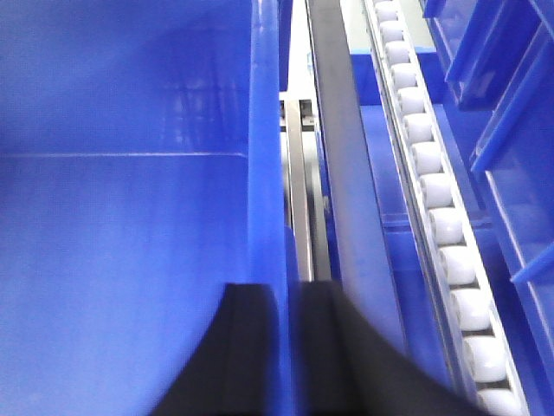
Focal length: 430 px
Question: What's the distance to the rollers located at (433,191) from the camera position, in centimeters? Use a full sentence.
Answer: The rollers located at (433,191) lies at roughly 38.3cm from the camera.

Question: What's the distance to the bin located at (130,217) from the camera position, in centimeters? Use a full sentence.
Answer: The bin located at (130,217) lies at roughly 34.3cm from the camera.

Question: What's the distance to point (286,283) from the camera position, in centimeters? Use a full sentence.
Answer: Point (286,283) lies at roughly 14.9cm from the camera.

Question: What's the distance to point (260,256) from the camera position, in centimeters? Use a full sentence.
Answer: Point (260,256) lies at roughly 16.2cm from the camera.

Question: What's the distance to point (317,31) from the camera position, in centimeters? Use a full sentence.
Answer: Point (317,31) lies at roughly 45.3cm from the camera.

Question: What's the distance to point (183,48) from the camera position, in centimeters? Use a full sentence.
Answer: Point (183,48) lies at roughly 29.2cm from the camera.

